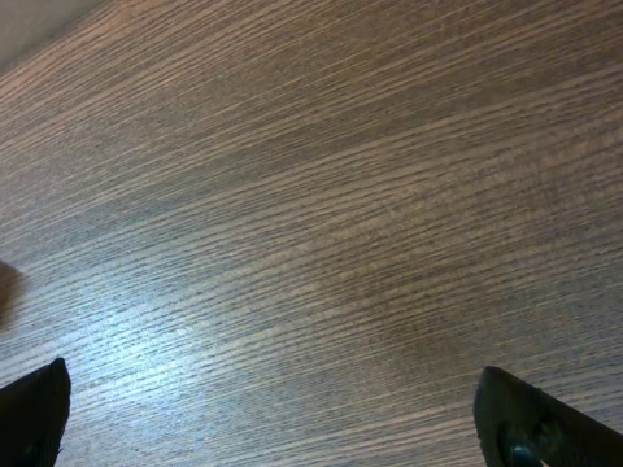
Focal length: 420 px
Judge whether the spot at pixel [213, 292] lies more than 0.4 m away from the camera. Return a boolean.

False

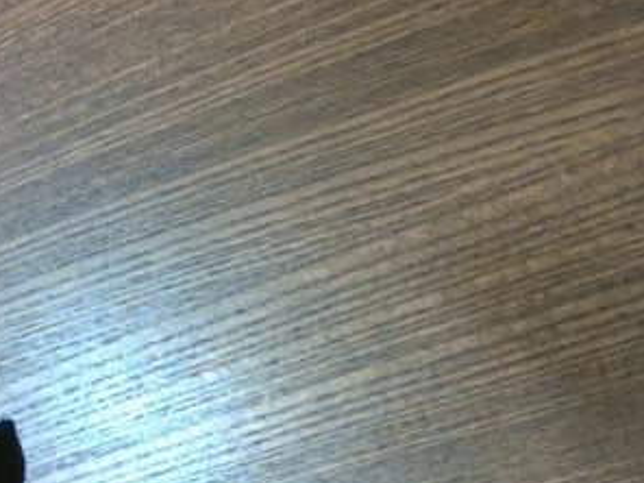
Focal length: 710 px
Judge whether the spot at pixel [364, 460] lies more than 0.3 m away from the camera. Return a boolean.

False

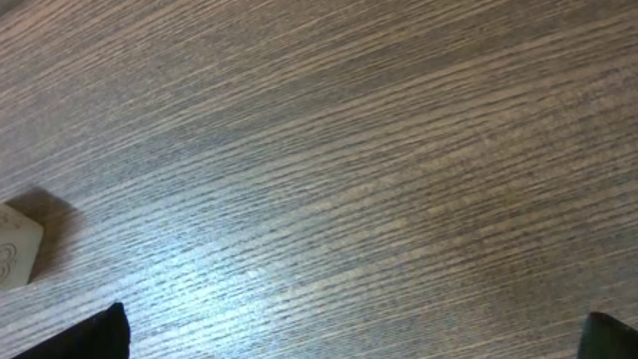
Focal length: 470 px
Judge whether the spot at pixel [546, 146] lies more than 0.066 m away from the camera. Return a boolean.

True

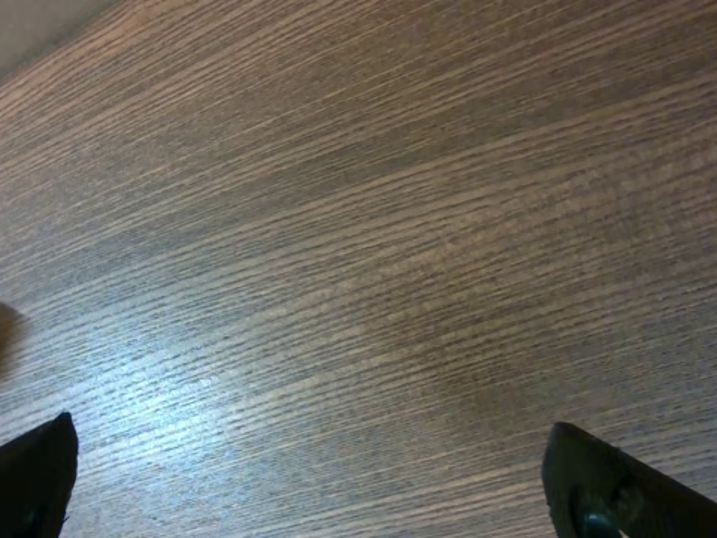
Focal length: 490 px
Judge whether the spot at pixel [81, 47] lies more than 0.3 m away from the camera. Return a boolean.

False

